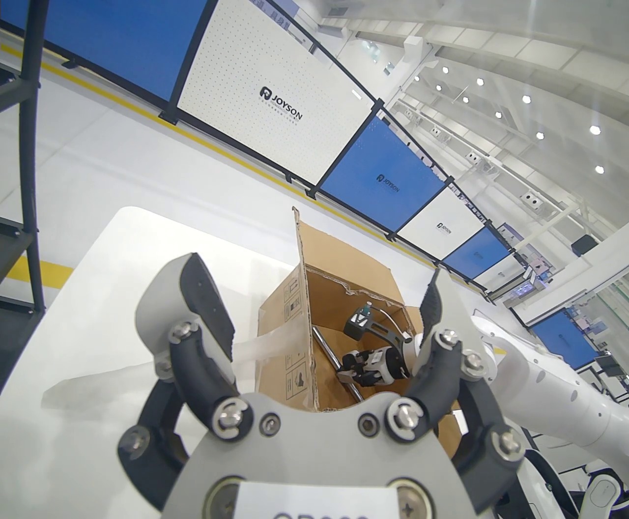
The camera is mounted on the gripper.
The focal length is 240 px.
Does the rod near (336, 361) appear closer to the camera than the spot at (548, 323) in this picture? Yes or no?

yes

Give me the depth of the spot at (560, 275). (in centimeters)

449.8

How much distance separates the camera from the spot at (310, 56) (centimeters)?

172.2

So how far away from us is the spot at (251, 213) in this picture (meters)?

1.772

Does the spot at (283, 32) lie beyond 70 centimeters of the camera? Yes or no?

yes

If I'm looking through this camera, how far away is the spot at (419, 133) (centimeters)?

607.5

